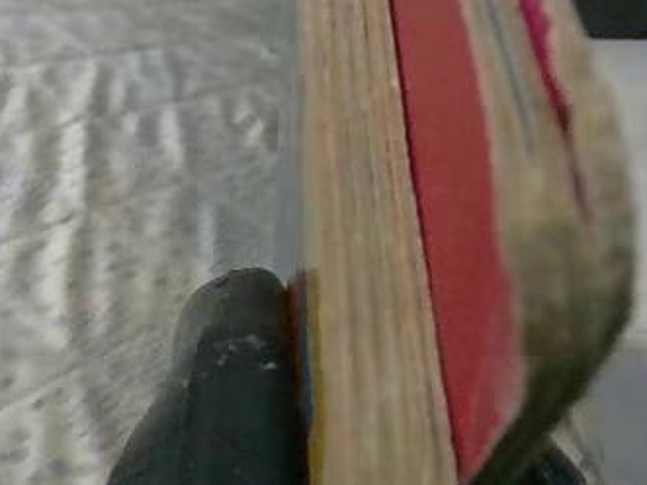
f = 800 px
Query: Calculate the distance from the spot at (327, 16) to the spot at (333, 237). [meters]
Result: 0.029 m.
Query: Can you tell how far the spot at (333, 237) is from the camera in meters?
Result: 0.071 m.
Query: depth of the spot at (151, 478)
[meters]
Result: 0.063 m.
